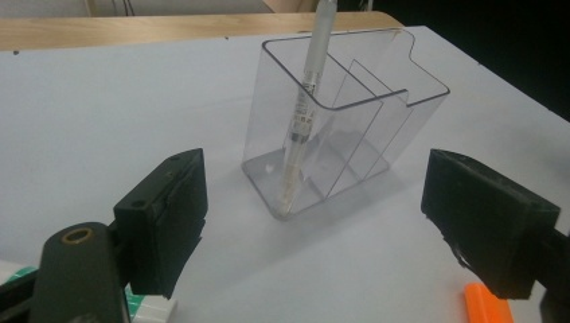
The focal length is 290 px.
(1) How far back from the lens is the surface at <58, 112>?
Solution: About 223 millimetres from the camera.
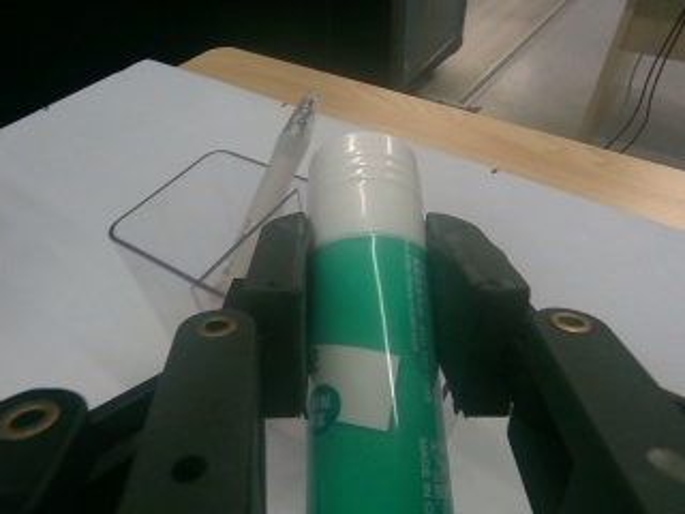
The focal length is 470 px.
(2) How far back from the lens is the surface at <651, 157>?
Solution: About 1488 millimetres from the camera.
